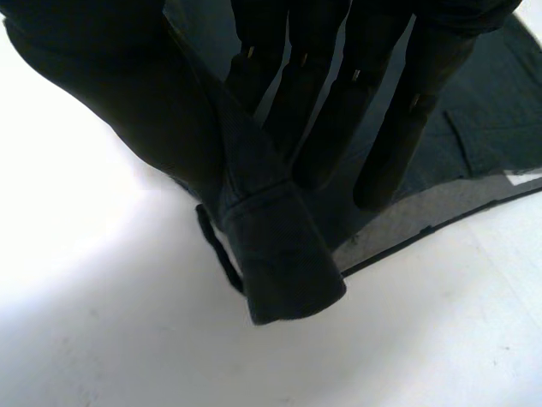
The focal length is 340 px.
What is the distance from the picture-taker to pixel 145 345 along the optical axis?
146 millimetres

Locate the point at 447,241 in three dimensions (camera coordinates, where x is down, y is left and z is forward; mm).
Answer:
(24, -111, 213)

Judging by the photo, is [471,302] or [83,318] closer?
[83,318]

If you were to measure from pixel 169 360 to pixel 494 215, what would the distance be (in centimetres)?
22.4

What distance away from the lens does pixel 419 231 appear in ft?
0.689

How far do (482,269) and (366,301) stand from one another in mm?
88

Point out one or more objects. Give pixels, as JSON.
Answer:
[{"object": "dark garment", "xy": [279, 256]}]

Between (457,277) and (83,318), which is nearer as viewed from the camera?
(83,318)

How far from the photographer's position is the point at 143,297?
5.98 inches

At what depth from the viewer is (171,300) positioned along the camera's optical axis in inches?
6.07

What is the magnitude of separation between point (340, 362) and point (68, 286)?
0.434 ft

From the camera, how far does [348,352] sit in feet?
0.558

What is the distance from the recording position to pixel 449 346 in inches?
7.44

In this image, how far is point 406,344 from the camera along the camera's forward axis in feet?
0.597

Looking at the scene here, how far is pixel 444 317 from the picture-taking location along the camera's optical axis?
0.194m

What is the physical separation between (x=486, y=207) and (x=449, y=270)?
0.194ft

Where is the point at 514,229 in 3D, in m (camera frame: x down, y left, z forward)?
(0.018, -0.167, 0.232)
